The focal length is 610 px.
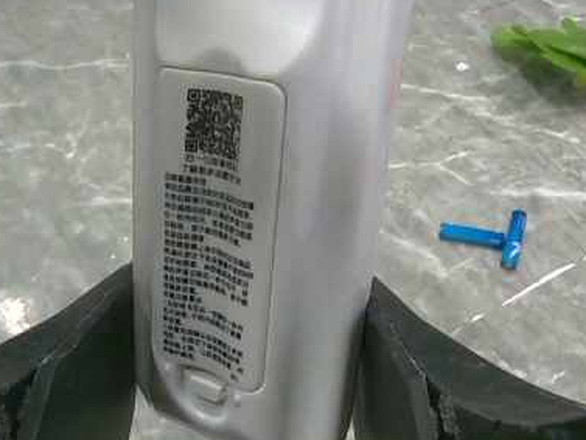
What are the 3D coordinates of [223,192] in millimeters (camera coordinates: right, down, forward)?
(-12, -5, 103)

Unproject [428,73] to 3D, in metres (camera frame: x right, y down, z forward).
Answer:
(0.109, -0.119, 0.499)

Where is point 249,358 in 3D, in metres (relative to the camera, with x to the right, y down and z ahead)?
(-0.006, 0.020, 0.089)

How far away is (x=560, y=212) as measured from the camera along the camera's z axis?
0.441 m

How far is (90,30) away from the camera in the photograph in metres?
0.510

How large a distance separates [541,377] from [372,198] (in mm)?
324

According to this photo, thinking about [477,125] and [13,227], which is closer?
[13,227]

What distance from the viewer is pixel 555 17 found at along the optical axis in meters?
0.535

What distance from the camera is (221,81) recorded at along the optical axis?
9.8cm

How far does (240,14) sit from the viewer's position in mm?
95

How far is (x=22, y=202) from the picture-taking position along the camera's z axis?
42.8cm

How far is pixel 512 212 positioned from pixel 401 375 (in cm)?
37.4

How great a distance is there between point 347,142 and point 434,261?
1.092ft

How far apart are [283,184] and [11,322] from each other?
1.129 feet

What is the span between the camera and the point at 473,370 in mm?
92

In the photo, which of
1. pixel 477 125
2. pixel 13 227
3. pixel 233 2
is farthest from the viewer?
pixel 477 125

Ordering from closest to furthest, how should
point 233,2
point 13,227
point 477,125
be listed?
1. point 233,2
2. point 13,227
3. point 477,125

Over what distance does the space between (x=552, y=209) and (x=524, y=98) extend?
3.95 inches

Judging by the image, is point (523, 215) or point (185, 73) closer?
point (185, 73)

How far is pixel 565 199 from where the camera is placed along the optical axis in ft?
1.462

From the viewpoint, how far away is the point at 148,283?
0.115m

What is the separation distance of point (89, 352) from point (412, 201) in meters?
0.363

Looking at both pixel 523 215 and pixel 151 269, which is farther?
pixel 523 215
